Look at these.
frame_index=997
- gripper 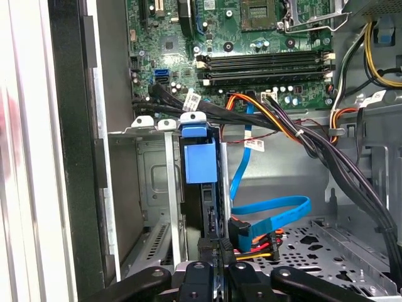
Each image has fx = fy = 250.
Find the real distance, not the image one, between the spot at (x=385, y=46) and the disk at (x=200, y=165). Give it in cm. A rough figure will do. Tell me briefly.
Roughly 31 cm.
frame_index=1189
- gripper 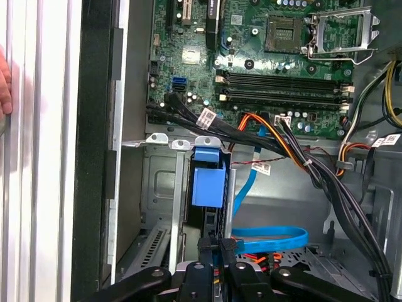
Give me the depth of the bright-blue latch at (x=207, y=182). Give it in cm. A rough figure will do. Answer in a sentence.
The depth is 17 cm.
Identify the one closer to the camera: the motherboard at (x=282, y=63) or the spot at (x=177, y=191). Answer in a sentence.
It's the spot at (x=177, y=191).
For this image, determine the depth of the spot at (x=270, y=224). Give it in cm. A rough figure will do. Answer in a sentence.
It's roughly 33 cm from the lens.
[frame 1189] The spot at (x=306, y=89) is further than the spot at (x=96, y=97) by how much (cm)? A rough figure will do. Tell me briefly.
Approximately 14 cm.
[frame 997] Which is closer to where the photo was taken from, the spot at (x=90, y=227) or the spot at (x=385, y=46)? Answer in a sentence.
The spot at (x=90, y=227) is closer to the camera.
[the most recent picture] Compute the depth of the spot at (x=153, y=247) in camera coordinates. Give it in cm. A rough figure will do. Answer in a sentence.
The depth is 27 cm.
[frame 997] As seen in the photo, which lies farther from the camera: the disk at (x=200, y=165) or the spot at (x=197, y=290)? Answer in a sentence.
The disk at (x=200, y=165) is more distant.
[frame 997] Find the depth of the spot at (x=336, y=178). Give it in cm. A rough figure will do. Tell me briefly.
About 21 cm.
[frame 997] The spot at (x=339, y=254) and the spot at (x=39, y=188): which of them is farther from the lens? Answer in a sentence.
The spot at (x=39, y=188) is the more distant one.
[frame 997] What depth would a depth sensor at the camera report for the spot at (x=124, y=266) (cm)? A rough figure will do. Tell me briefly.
Around 22 cm.
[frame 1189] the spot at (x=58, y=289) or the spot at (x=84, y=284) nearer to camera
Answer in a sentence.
Pretty sure it's the spot at (x=84, y=284).
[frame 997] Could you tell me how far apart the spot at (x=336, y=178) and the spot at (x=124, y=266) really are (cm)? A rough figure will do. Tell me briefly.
20 cm or so.
